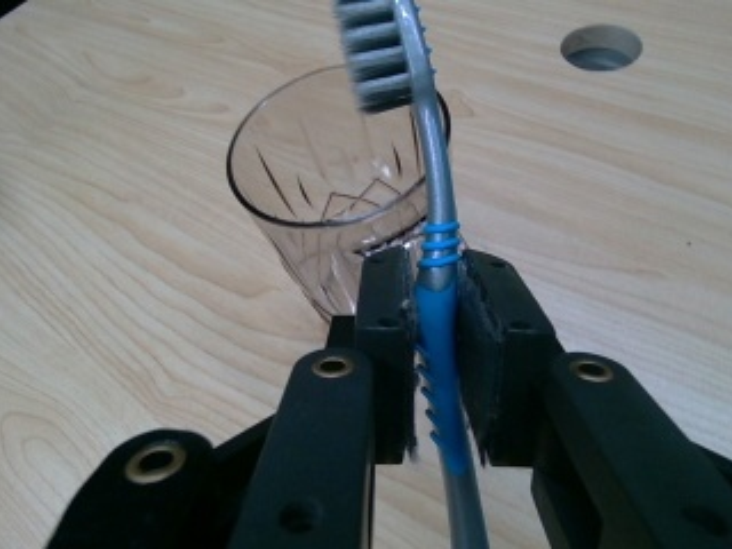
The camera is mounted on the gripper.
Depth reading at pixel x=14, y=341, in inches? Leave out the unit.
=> 11.2
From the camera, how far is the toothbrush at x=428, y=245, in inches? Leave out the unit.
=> 3.7
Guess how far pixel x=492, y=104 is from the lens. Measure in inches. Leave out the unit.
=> 12.0
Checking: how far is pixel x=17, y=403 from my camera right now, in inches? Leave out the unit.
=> 10.3
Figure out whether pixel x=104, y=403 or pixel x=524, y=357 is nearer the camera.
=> pixel x=524, y=357
